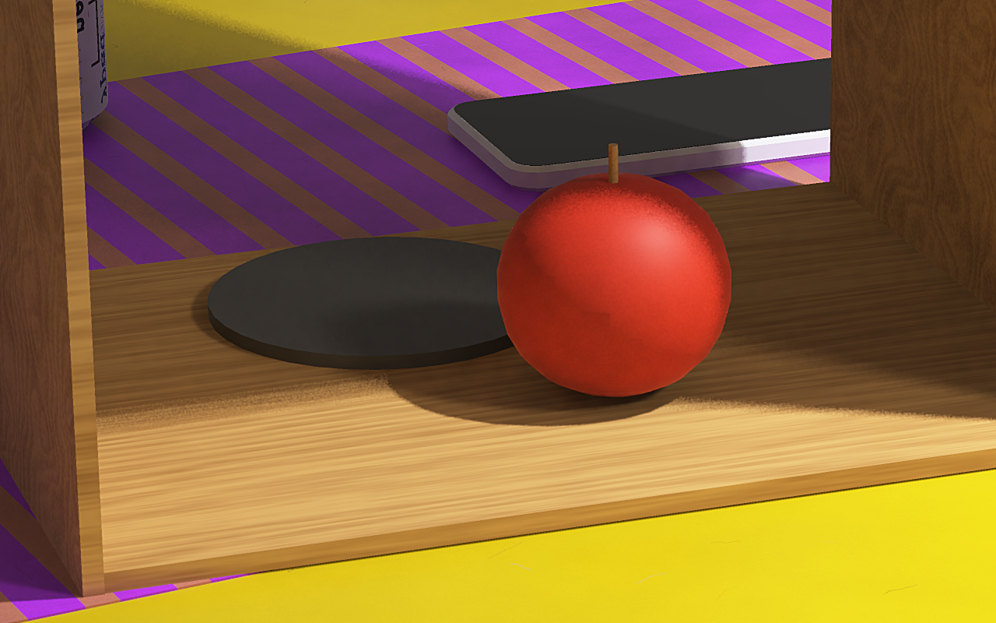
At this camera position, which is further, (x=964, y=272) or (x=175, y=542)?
(x=964, y=272)

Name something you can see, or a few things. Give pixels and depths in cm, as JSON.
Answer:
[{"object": "phone", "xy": [652, 124], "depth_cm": 138.7}]

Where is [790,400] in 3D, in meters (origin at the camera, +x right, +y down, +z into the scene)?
(0.077, 0.023, 1.172)

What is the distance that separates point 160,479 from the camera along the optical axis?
112.7 centimetres

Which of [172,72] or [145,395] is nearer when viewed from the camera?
[145,395]

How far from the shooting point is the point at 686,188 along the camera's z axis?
1354 millimetres

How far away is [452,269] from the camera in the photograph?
1.260 metres

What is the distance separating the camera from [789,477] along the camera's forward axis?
112.2 centimetres

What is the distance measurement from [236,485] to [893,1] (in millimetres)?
271

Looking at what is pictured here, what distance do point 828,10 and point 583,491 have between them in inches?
17.80

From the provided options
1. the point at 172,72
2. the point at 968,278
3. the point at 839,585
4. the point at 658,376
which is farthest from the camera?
the point at 172,72

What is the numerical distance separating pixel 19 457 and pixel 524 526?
132mm

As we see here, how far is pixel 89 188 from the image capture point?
4.470 feet

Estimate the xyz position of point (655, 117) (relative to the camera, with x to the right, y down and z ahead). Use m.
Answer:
(0.049, -0.061, 1.394)

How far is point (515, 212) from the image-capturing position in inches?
52.59

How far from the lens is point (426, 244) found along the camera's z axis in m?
1.281

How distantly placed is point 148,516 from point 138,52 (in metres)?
0.420

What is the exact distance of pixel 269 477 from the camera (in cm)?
112.7
